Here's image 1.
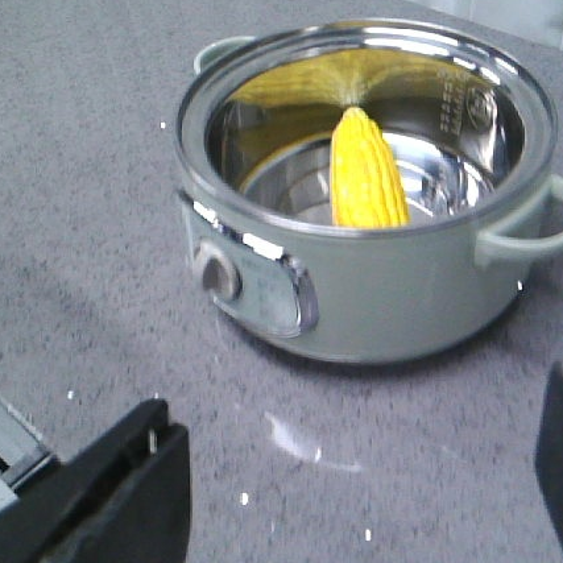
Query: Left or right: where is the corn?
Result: Right.
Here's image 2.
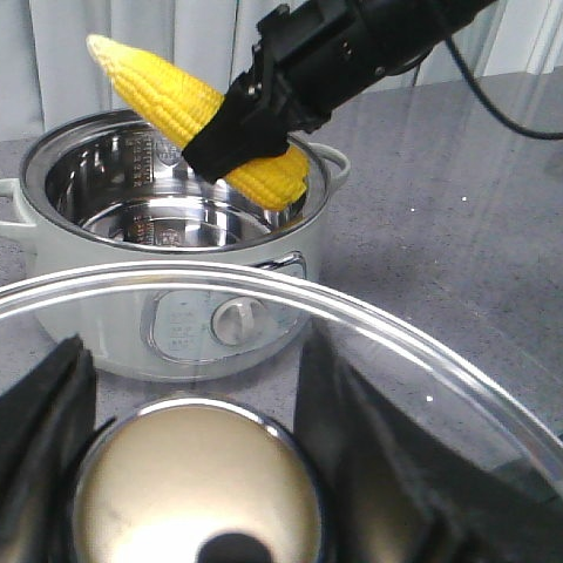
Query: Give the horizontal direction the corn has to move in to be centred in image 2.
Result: Right.
